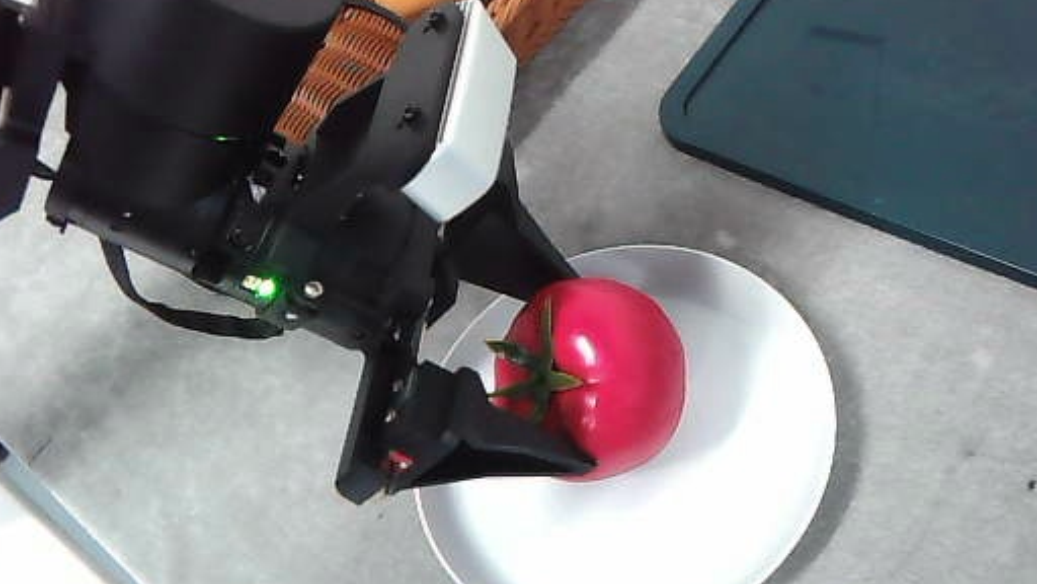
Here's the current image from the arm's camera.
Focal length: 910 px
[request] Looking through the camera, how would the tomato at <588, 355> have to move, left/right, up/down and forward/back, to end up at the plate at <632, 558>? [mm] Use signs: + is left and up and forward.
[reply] -21, -82, 48
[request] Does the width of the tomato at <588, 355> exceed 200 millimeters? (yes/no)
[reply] no
